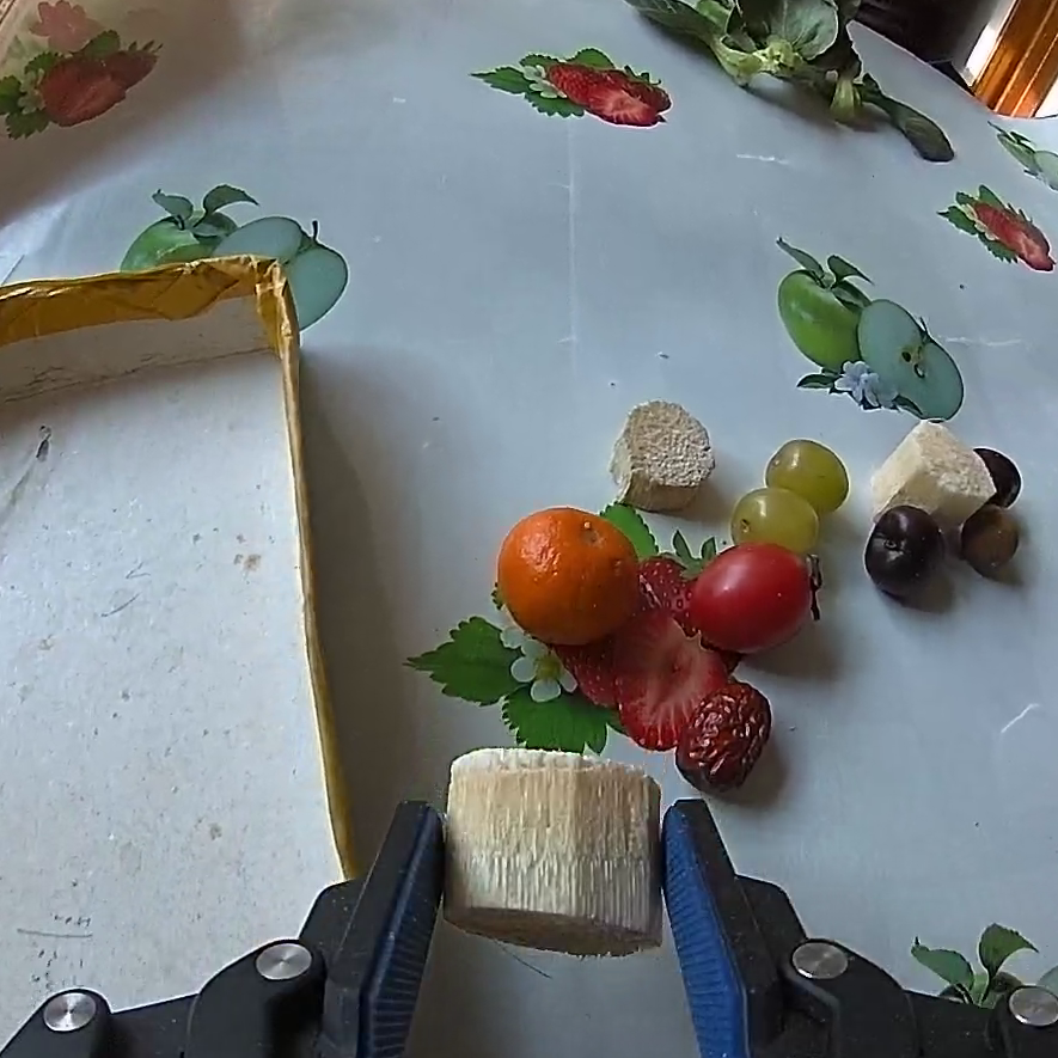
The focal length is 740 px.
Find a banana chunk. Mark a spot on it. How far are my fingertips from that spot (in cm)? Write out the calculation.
Where the fingertips would meet: at (548, 823), depth: about 13.1 cm
Banana chunk: at (549, 837), depth: about 10.7 cm
Forward = object depth - fingertip depth = 10.7 - 13.1 = -2.4 cm
Right of the fingertips: about 0.0 cm
Down from the fingertips: about -0.4 cm
Distance = sqrt(forward^2 + right^2 + down^2) = sqrt((-2.4)^2 + 0.0^2 + (-0.4)^2) = 2.4 cm
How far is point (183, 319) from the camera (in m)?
0.197
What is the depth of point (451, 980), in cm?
15.4
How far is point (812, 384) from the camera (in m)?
0.252
